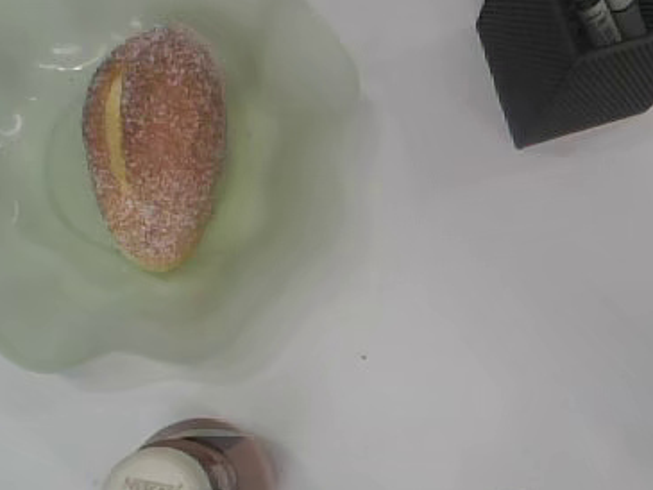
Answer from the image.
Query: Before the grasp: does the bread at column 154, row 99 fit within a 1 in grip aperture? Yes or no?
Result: No
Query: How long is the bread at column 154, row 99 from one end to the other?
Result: ~4.3 in
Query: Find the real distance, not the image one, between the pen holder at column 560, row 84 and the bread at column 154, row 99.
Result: ~6.8 in
